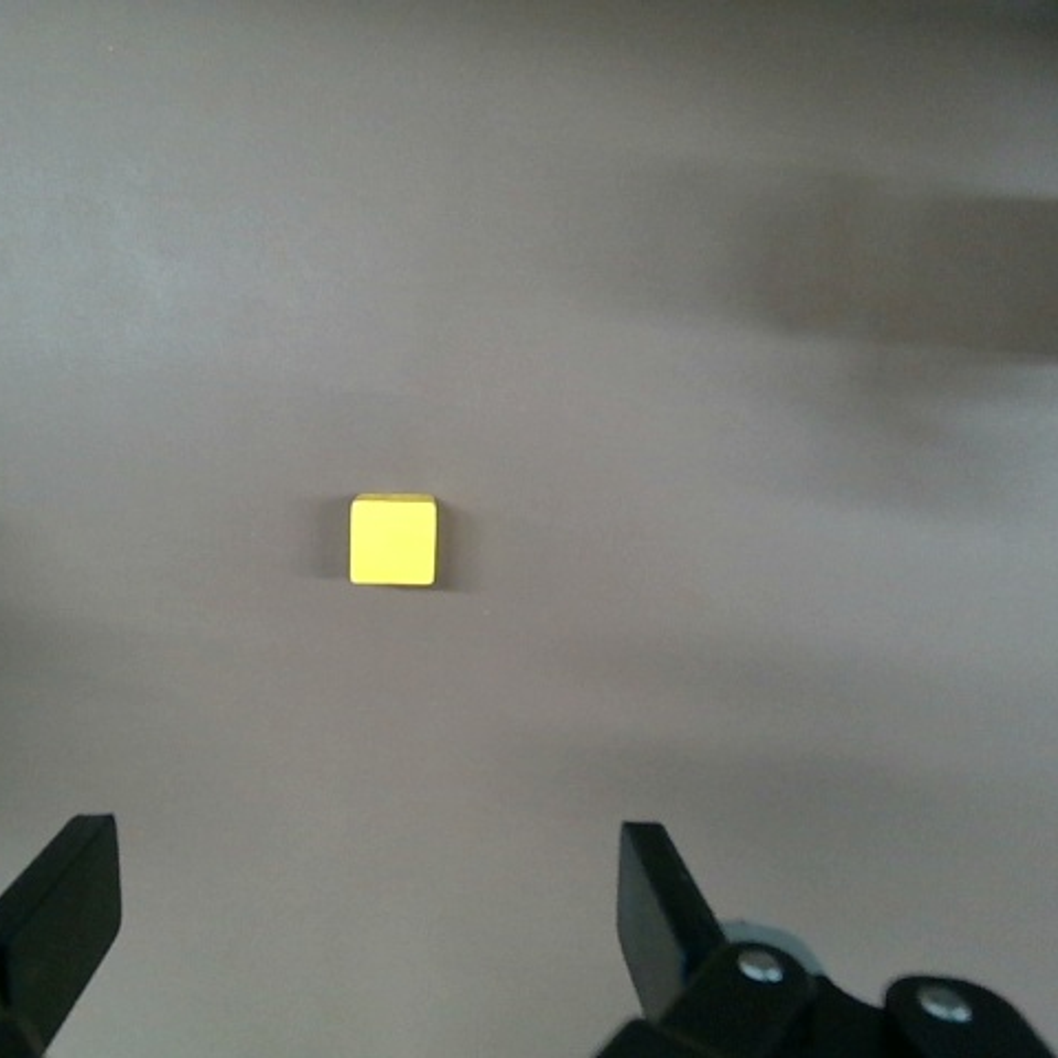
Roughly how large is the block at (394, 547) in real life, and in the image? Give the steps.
Real size ≈ 5.4 cm
Endpoints: (394, 494), (394, 587)
Apparent size = 587 - 494 = 93 px
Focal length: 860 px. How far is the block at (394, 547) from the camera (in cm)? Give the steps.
Depth = focal length * real size / apparent size = 860 * 5.4 / 93 = 49.9 cm
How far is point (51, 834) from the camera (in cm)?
58.1
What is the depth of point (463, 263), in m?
0.520
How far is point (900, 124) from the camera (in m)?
0.500
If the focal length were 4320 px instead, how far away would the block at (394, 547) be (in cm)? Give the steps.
Depth = focal length * real size / apparent size = 4320 * 5.4 / 93 = 250.8 cm
